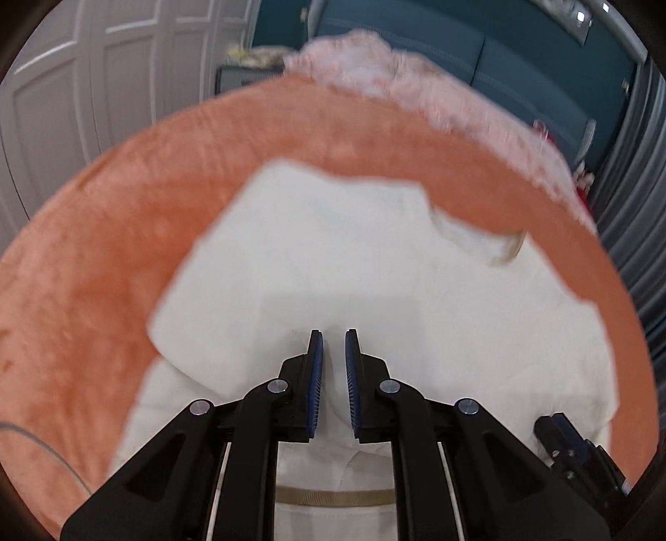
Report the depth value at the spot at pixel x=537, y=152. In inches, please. Roughly 33.0 in.
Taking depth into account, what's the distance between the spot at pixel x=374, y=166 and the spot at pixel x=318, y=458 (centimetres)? roughly 40.3 cm
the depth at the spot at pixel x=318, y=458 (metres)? I'd say 0.116 m.
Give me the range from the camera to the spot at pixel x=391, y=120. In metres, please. I'd estimate 0.657 m.
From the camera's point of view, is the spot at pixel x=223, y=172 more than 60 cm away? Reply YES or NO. NO
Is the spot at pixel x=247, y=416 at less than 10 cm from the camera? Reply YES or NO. YES
